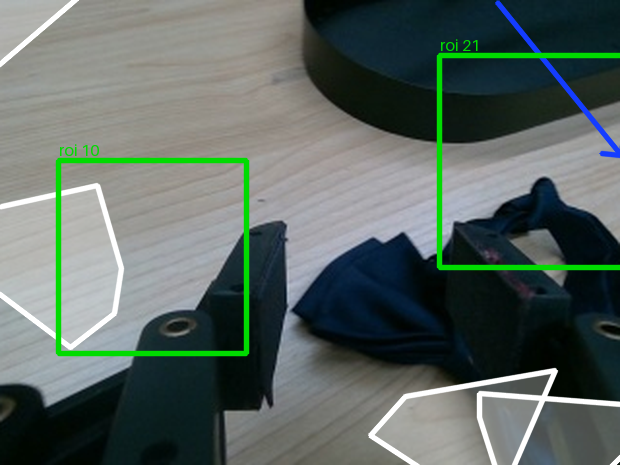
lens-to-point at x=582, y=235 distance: 16.5cm
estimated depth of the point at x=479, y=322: 8.5cm
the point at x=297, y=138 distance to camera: 21.0cm
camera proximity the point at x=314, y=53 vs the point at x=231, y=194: The point at x=231, y=194
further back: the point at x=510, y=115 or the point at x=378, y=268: The point at x=510, y=115
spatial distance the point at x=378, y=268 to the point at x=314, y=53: 12.8cm
